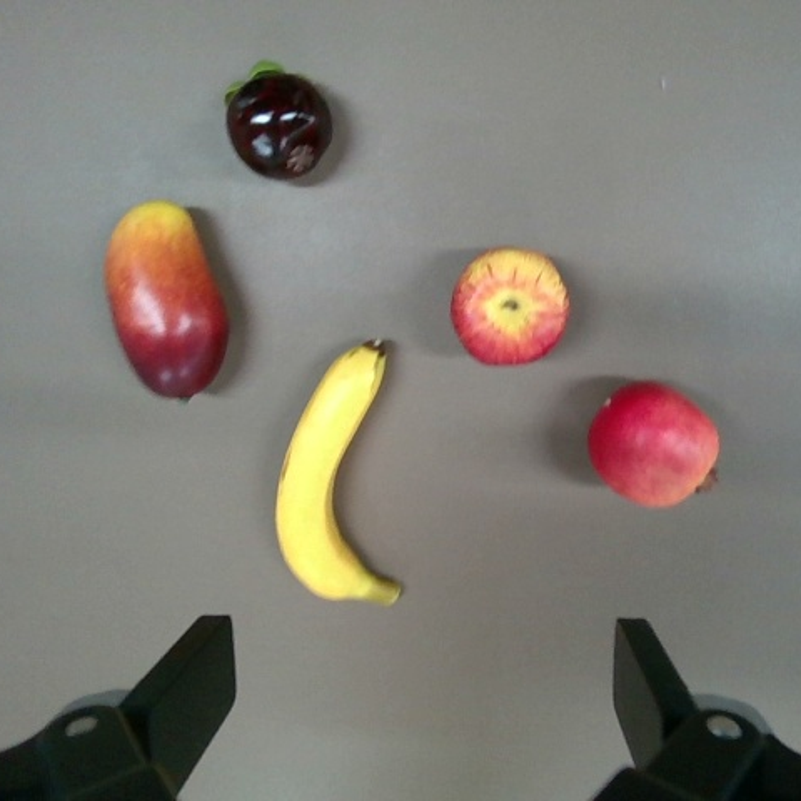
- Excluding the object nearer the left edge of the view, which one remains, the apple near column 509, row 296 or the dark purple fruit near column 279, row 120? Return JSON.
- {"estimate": "the apple"}
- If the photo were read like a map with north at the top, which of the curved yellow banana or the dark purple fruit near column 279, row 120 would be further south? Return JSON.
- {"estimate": "the curved yellow banana"}
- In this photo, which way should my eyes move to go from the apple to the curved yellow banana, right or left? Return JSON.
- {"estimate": "left"}
